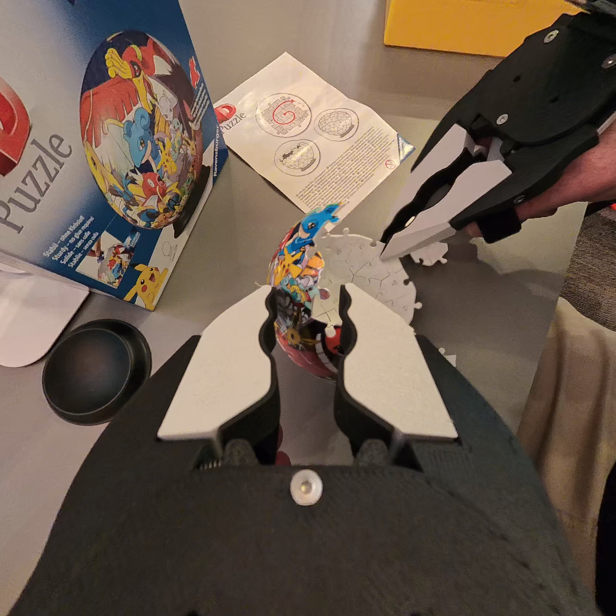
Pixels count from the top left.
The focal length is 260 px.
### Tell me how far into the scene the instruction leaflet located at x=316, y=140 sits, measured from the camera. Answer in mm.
The instruction leaflet located at x=316, y=140 sits about 294 millimetres away.

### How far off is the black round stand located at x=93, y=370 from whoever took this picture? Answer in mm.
That's 219 millimetres.

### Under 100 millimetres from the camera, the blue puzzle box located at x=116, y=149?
No.

